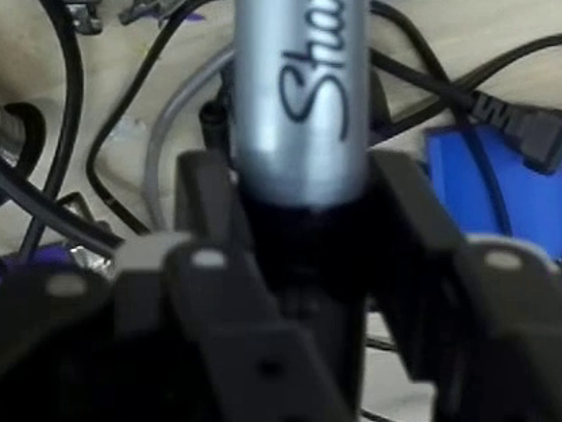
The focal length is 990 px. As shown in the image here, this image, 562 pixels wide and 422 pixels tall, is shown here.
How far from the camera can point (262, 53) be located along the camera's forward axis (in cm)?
14.9

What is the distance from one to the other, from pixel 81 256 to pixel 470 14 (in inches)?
7.03

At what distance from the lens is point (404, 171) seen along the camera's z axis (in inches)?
6.54

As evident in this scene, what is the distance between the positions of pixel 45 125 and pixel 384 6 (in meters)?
0.14

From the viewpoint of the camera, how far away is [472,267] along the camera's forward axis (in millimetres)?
137

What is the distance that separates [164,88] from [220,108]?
2.5 centimetres

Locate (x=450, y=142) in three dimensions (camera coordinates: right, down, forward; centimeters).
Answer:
(7.0, -3.0, 43.5)

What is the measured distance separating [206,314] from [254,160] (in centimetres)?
4.5

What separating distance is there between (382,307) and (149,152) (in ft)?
0.92

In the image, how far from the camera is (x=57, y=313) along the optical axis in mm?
114

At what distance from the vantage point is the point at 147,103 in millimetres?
413

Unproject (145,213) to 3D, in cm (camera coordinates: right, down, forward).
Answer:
(-6.6, 0.1, 48.1)

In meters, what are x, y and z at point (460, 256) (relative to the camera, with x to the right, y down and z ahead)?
(0.023, 0.006, 0.140)

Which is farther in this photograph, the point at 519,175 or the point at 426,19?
the point at 519,175

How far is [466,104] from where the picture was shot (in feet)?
1.35

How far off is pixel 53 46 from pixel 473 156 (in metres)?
0.18

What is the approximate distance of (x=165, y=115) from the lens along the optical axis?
417 mm

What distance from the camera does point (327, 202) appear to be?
0.510 feet

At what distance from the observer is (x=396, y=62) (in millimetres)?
394
